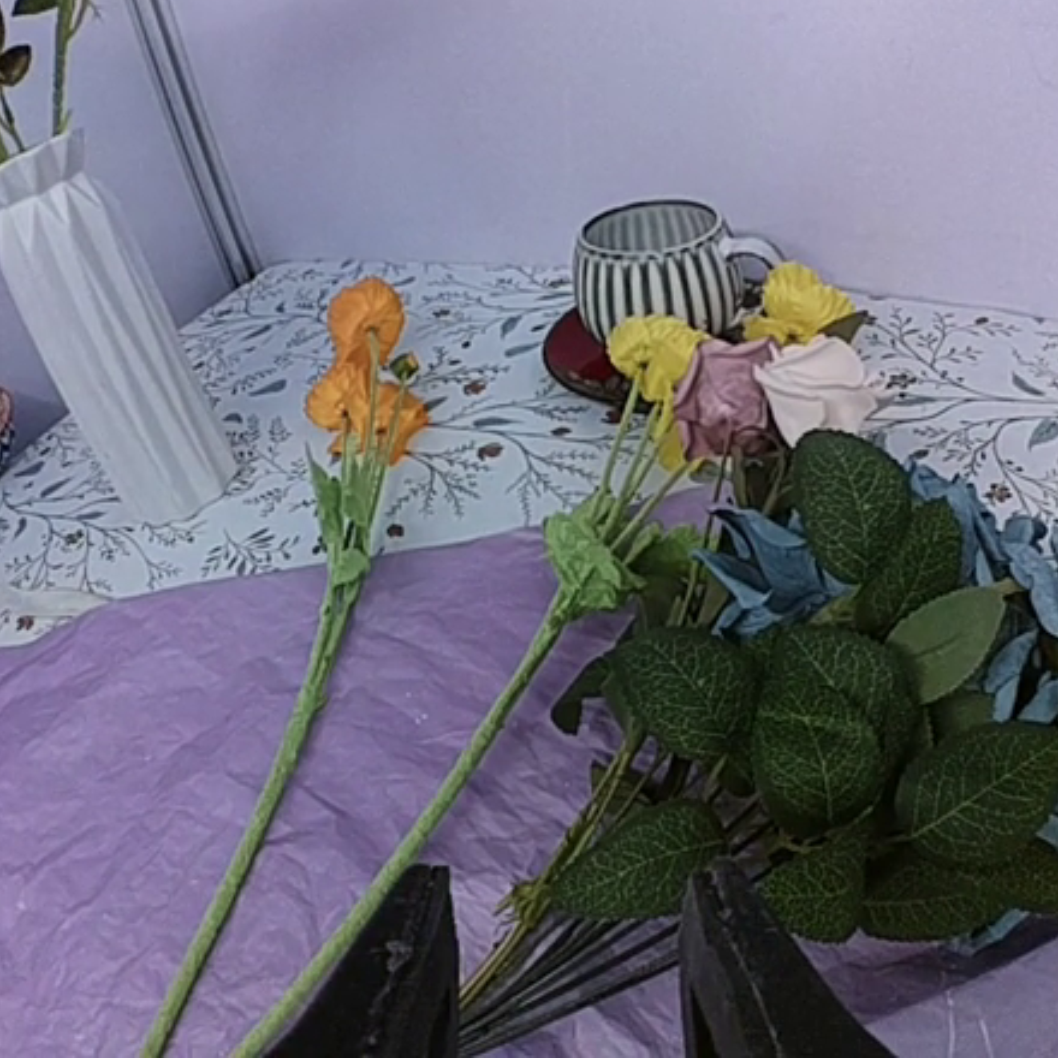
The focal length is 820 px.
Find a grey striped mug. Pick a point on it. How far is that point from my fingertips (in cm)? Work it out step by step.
Where the fingertips would meet: pixel (566, 894), depth ≈ 9.3 cm
Grey striped mug: pixel (652, 258), depth ≈ 43.3 cm
Forward = object depth - fingertip depth = 43.3 - 9.3 = 34.0 cm
Right of the fingertips ≈ 5.1 cm
Down from the fingertips ≈ -17.1 cm
Straight-line distance = √(forward² + right² + down²) = √(34.0² + 5.1² + (-17.1)²) = 38.4 cm
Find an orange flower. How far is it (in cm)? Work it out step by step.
Location: (369, 311)
Opposite edges: (330, 321), (402, 321)
Size in pixels = 402 - 330 = 72 px
Real size ≈ 4.8 cm
Distance = focal length × real size / size in pixels = 820 × 4.8 / 72 = 54.7 cm
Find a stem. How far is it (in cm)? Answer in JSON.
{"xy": [561, 614], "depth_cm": 31.3}
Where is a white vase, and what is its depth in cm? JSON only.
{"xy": [68, 253], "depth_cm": 36.6}
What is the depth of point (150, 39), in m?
0.669
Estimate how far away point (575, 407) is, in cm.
48.0
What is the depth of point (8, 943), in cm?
25.0
